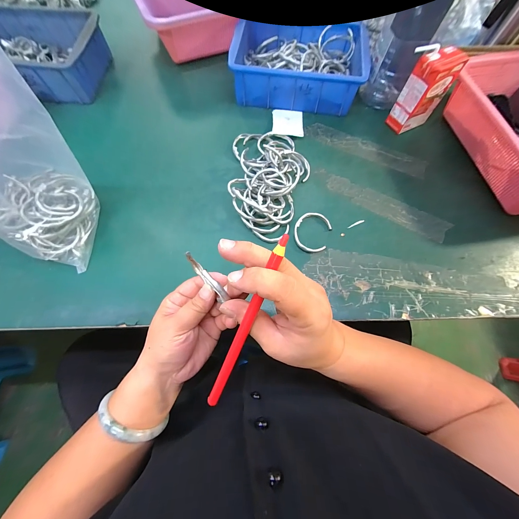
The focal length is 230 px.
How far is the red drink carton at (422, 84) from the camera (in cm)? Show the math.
Edge pixels: (453, 46), (393, 131)
Real size parallel to the image plane ~ 17.7 cm
Size in pixels = sqrt((453 - 393)**2 + (131 - 46)**2) = 104 px
Depth = focal length * real size / size in pixels = 230 * 17.7 / 104 = 39.1 cm
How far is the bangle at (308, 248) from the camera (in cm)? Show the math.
Edge pixels: (312, 212), (312, 253)
Real size parallel to the image plane ~ 6.3 cm
Size in pixels = 253 - 212 = 41 px
Depth = focal length * real size / size in pixels = 230 * 6.3 / 41 = 35.3 cm
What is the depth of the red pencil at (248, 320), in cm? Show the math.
Edge pixels: (286, 234), (209, 406)
Real size parallel to the image plane ~ 14.7 cm
Size in pixels = sqrt((286 - 209)**2 + (406 - 234)**2) = 188 px
Depth = focal length * real size / size in pixels = 230 * 14.7 / 188 = 18.0 cm
